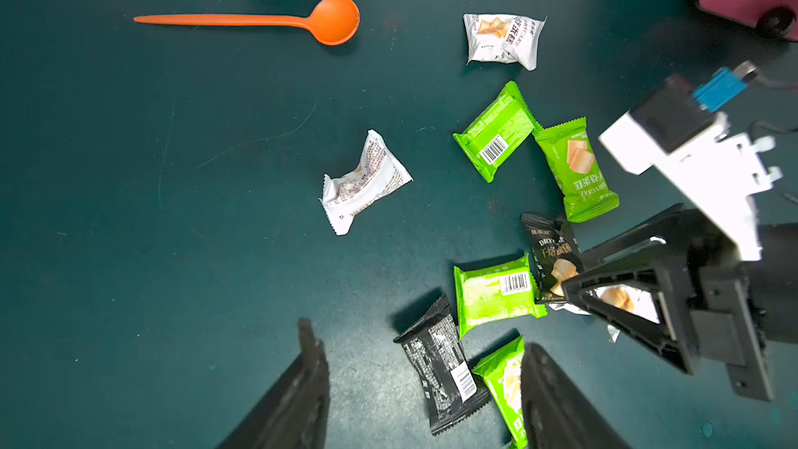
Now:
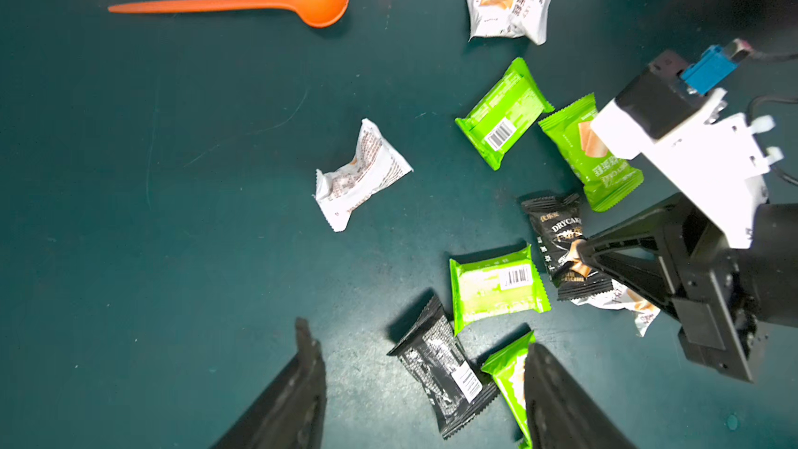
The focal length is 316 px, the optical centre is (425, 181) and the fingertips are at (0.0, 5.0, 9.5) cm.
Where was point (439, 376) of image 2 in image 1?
[439, 370]
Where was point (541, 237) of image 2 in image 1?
[534, 247]
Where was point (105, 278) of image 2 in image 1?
[111, 275]
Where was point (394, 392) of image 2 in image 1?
[388, 394]
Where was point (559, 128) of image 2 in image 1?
[548, 146]
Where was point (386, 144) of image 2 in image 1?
[389, 154]
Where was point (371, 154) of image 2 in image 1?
[376, 162]
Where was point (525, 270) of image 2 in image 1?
[523, 277]
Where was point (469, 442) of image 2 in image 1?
[459, 444]
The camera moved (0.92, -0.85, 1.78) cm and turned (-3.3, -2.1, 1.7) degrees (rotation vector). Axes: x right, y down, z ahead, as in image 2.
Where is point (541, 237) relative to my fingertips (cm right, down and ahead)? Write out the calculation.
Match in image 1: (534, 247)
Lens distortion: small, but non-square pixels can throw off triangulation
Estimated depth ≈ 26.6 cm
Right of the camera ≈ 9.7 cm
Down from the camera ≈ 4.4 cm
Offset = (right, down, depth) − fingertips = (9.7, 4.4, 26.6) − (0.0, 5.0, 9.5) = (9.7, -0.6, 17.1) cm
Between the fingers? no
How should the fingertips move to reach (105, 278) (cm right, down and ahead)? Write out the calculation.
Match in image 1: (111, 275)
Lens distortion: small
Without the rotation = (111, 275) rotated by (3.3, 2.1, -1.7) degrees = (140, 261)
Shift in x = 140 − 105 = 35 px
Pixels from centre = 140 − 425 = -285 px
Depth = (focal length × move right − pixels from centre × move ahead) ÷ shift = (316 × 0.92 − (-285) × 1.78) ÷ 35 = (290.72 − (-507.3)) ÷ 35 = 798.02 ÷ 35 = 22.8 cm
Right of the camera ≈ -23.2 cm
Down from the camera ≈ 6.6 cm
Offset = (right, down, depth) − fingertips = (-23.2, 6.6, 22.8) − (0.0, 5.0, 9.5) = (-23.2, 1.6, 13.3) cm
Between the fingers? no
